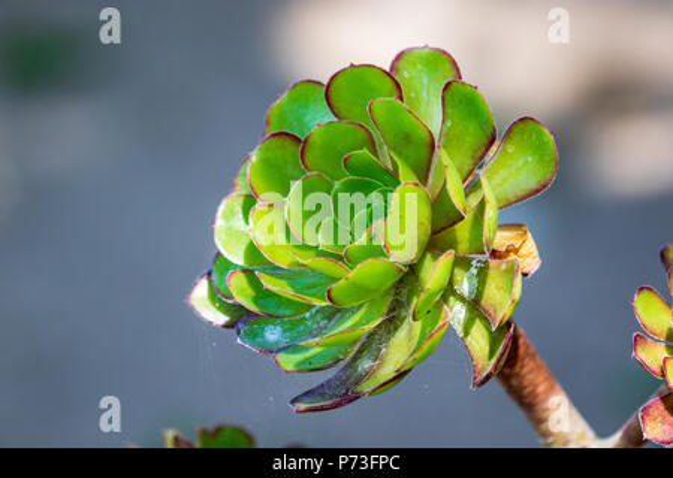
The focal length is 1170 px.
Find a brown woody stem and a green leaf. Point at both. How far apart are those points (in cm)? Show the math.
Brown woody stem: at (554, 402), depth ≈ 37.1 cm
Green leaf: at (353, 371), depth ≈ 36.4 cm
Offset in the image plane ≈ 6.5 cm
Depth offset = 37.1 − 36.4 = 0.7 cm
Distance = √(offset in the image plane² + depth offset²) = √(6.5² + 0.7²) = 6.5 cm
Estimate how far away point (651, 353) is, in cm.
34.5
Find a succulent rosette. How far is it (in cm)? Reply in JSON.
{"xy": [377, 227], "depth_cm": 36.1}
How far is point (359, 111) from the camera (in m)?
0.38
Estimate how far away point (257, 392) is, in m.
0.40
